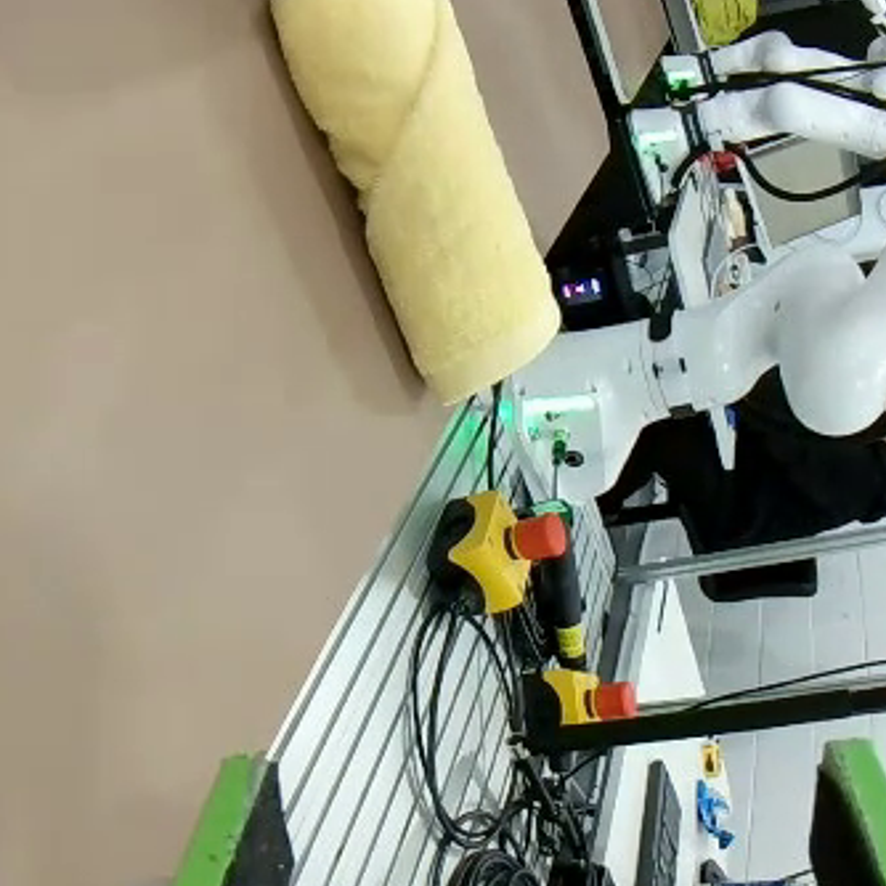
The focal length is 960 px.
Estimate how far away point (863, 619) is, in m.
2.959
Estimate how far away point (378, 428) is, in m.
0.448
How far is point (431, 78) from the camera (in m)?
0.397
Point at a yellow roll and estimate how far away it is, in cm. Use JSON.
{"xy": [412, 157], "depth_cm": 41.0}
